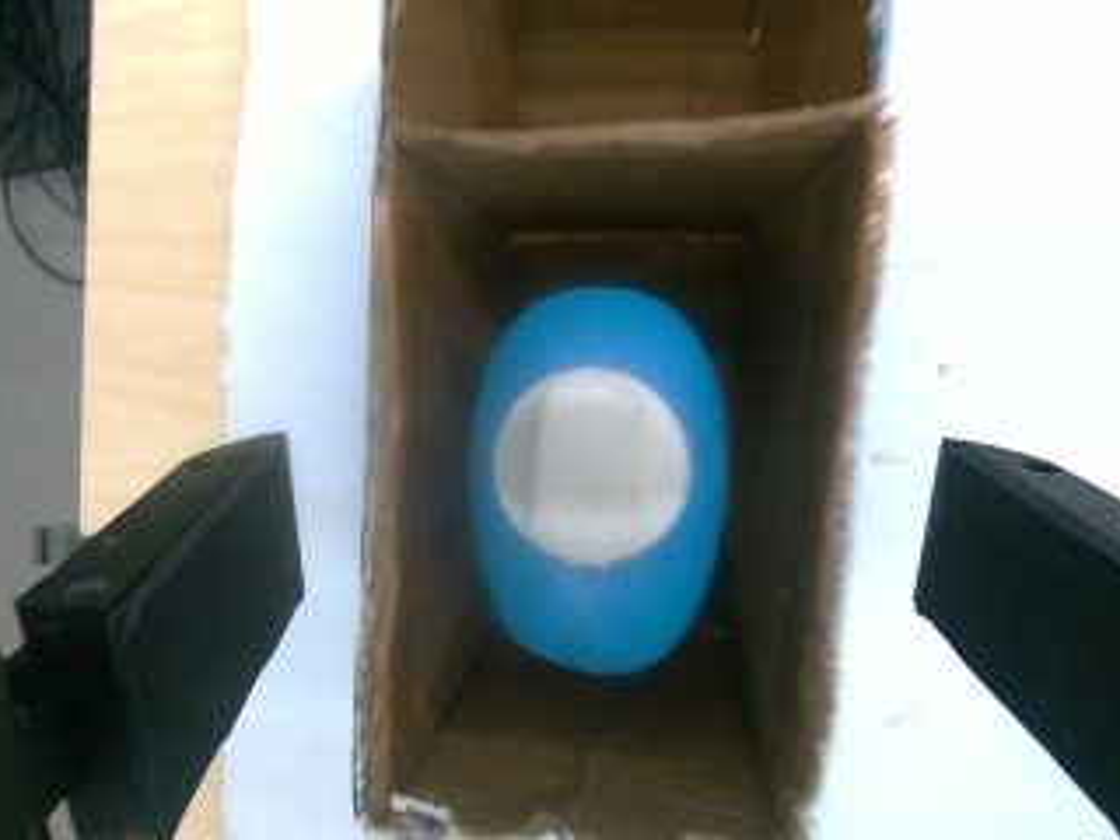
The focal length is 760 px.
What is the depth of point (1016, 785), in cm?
28.9
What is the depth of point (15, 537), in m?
1.11
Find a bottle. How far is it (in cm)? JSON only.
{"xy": [596, 481], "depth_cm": 11.7}
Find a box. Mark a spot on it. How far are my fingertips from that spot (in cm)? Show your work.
Where the fingertips would meet: pixel (596, 471), depth ≈ 11.4 cm
Box: pixel (418, 526), depth ≈ 17.6 cm
Ahead = object depth - fingertip depth = 17.6 - 11.4 = 6.2 cm
Right of the fingertips ≈ -3.6 cm
Down from the fingertips ≈ 1.7 cm
Straight-line distance = √(ahead² + right² + down²) = √(6.2² + (-3.6)² + 1.7²) = 7.4 cm
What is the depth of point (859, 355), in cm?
13.9
